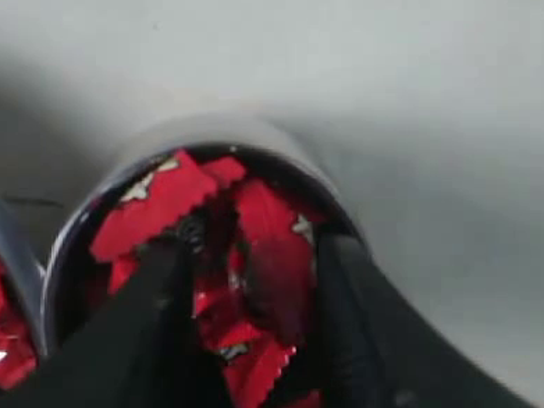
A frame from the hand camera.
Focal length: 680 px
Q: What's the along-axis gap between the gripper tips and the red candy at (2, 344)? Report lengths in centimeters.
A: Around 5.2 centimeters
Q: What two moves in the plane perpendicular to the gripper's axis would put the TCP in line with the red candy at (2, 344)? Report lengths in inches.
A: Left 2.7 inches, then down 2.2 inches
